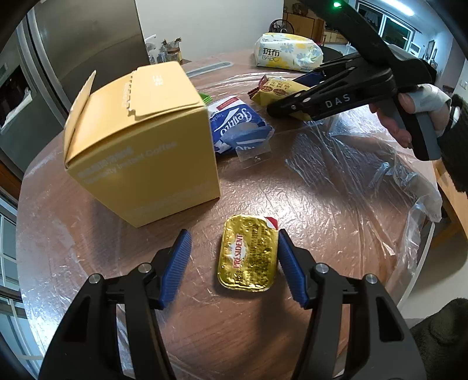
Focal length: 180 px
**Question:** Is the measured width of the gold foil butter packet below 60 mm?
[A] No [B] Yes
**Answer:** B

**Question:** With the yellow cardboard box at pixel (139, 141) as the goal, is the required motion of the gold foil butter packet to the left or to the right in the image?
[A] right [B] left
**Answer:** B

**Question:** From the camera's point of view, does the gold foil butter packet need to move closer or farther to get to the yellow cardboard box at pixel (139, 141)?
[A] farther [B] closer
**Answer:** B

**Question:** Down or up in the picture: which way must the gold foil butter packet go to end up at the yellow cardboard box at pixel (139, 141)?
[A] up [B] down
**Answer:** A

